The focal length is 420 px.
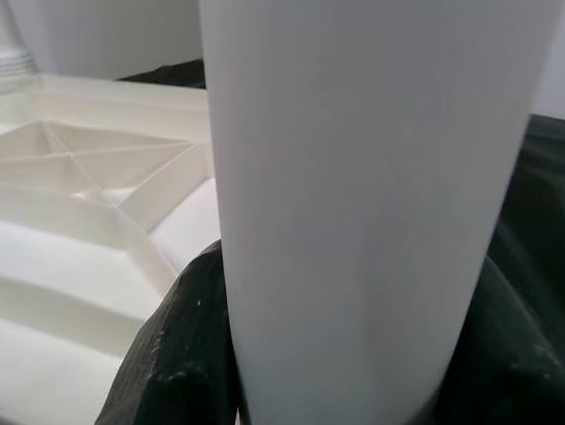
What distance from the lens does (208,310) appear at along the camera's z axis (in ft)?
0.20

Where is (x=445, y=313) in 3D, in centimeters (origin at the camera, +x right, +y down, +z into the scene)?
(2.1, 1.3, 5.4)

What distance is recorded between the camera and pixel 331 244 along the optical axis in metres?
0.05

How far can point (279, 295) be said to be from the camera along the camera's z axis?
0.05 meters

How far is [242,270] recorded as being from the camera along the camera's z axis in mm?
55

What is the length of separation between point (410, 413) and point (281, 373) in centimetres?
2.0

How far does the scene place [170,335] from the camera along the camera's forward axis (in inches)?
2.29

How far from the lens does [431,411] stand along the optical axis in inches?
2.44

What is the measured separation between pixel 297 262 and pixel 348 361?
0.59 inches

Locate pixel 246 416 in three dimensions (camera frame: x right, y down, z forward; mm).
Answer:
(-6, 31, 65)

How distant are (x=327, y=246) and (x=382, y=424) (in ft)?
0.09

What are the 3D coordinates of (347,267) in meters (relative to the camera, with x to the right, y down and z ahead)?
(0.008, 0.007, 0.051)

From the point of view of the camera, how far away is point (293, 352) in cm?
5.6

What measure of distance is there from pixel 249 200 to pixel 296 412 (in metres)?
0.03

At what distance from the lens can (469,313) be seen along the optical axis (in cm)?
5.9

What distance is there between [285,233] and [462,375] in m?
0.03

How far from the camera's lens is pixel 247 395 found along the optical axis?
63 mm
